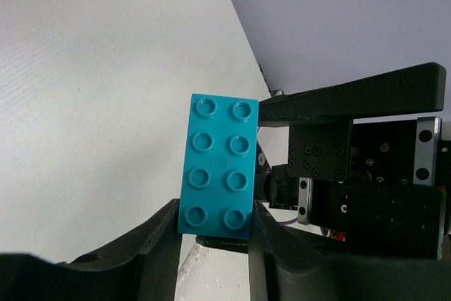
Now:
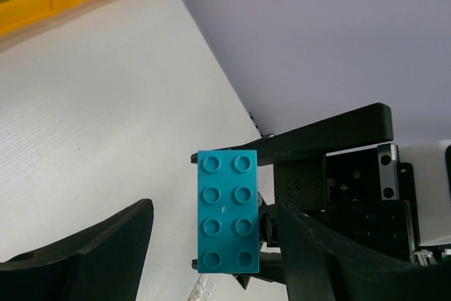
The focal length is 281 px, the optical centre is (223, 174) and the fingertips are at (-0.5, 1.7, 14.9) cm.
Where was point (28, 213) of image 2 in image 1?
[23, 159]
